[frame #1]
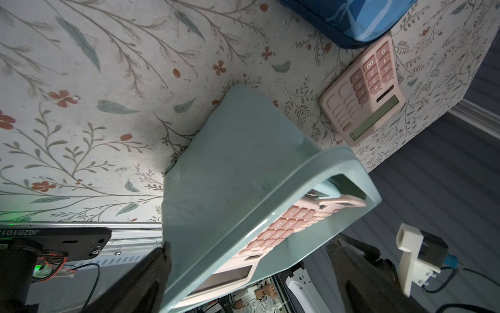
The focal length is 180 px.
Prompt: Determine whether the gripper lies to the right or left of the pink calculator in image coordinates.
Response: left

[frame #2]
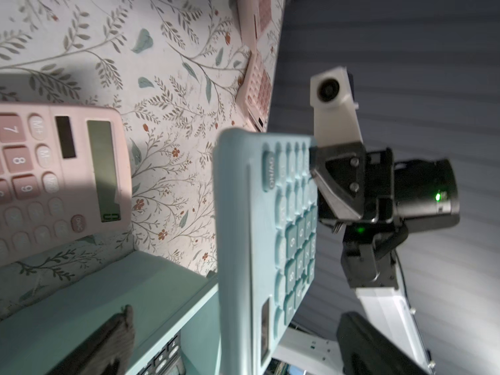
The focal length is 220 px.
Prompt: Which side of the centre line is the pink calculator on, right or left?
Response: left

